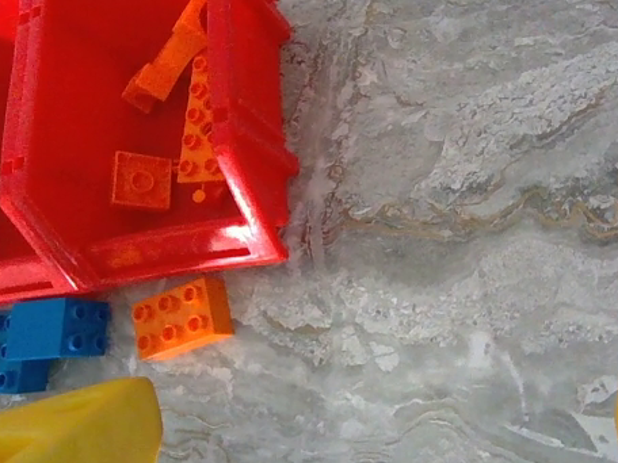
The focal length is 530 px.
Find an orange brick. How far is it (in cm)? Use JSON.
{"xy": [184, 317], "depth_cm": 27.8}
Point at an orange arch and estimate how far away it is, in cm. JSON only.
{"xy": [170, 52], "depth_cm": 31.4}
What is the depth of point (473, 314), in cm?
25.5
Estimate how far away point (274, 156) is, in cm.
26.7
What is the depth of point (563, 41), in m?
0.276
